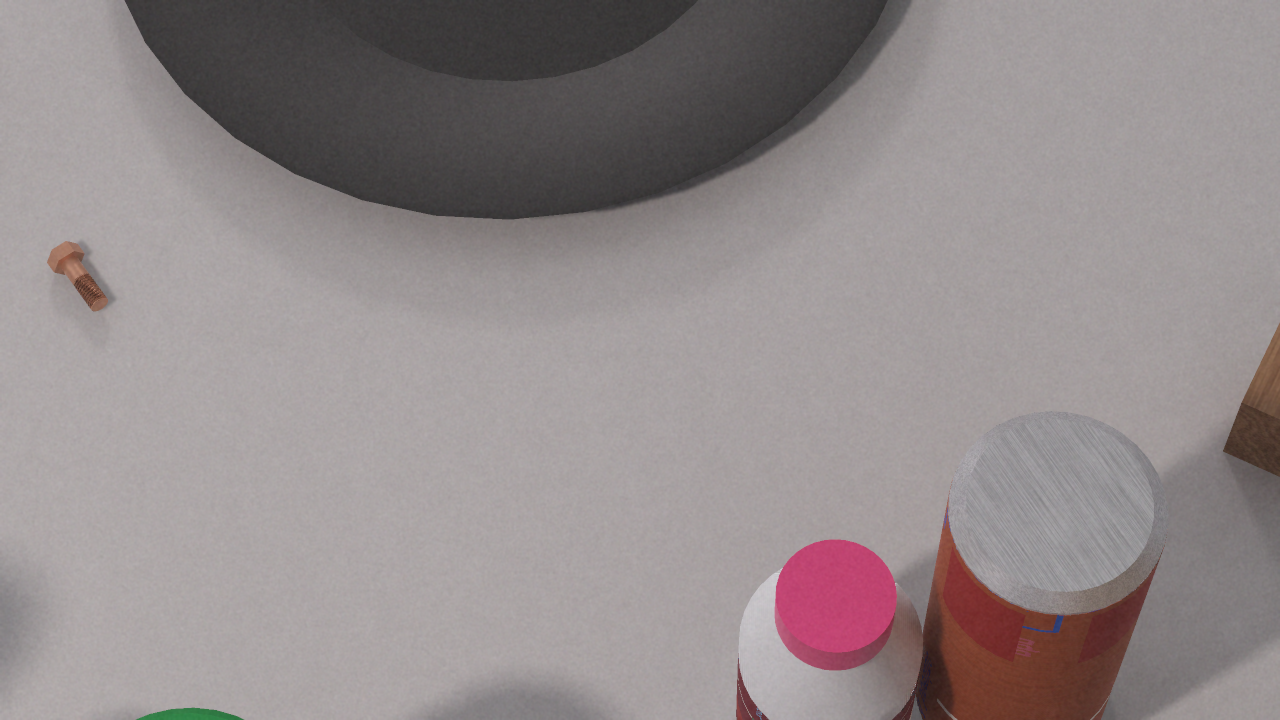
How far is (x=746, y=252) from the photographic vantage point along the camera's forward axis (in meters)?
0.908

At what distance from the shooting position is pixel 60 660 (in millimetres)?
855

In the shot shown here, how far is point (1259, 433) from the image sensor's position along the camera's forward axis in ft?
2.810

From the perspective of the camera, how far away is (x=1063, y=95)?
3.049 feet

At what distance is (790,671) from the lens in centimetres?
75.8

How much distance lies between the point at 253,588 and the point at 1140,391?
0.867 ft

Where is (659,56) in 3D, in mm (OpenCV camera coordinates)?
(6, -94, 930)

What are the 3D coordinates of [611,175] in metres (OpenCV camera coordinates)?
(-0.009, -0.055, 0.904)

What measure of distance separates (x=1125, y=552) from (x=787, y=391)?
0.186 meters

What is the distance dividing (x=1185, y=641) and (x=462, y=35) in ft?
0.949

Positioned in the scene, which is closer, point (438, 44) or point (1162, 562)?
point (1162, 562)

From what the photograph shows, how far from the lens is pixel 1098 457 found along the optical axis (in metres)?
0.730

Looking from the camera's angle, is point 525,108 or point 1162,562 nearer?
point 1162,562

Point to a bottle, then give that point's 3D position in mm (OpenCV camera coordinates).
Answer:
(829, 640), at (47, 69, 742)

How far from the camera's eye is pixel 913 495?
0.872m

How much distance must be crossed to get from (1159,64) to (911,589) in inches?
7.57

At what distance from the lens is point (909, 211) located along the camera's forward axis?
0.913m
